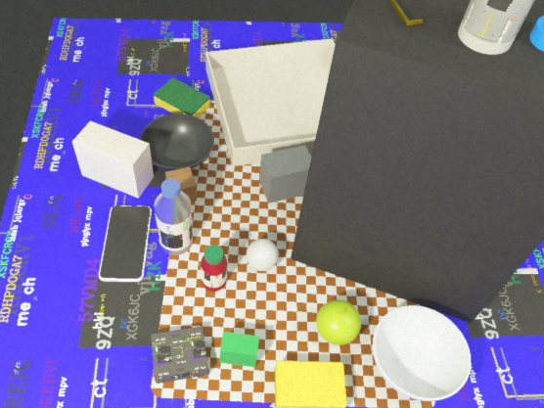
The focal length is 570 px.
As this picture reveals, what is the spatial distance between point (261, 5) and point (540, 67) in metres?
2.281

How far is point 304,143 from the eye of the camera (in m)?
1.147

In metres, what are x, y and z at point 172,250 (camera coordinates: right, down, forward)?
(-0.176, 0.083, 1.006)

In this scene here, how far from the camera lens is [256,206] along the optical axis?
1.095 m

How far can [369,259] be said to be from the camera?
948 mm

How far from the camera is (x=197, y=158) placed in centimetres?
114.7

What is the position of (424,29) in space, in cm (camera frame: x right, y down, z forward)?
(17.7, -20.2, 66.3)

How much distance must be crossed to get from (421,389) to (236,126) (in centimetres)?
63.1

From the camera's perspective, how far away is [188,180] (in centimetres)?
105.9

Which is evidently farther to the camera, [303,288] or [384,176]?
[303,288]

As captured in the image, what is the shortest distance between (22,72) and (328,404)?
2.052 m

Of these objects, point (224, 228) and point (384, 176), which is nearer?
point (384, 176)

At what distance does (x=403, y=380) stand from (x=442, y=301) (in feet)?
0.489

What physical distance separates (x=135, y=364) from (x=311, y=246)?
345 mm

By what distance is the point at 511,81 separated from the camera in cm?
62.1

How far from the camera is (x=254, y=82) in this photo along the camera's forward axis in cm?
129.5

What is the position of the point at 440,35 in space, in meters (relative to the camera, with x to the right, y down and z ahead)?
(0.194, -0.194, 0.659)

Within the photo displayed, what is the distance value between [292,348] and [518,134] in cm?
48.8

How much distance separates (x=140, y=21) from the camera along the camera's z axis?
1.399 m

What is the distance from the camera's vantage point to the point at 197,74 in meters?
1.300
